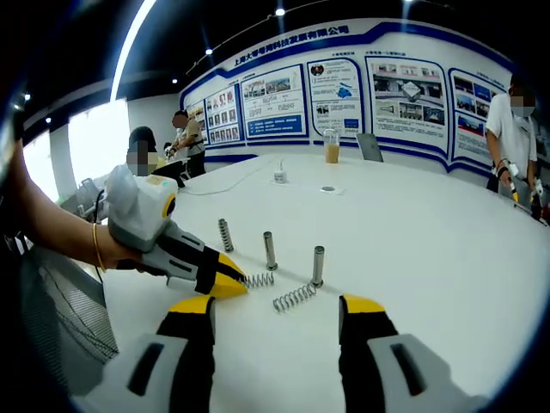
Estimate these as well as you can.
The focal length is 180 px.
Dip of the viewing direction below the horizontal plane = 24°
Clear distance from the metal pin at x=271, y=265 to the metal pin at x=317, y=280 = 0.05 m
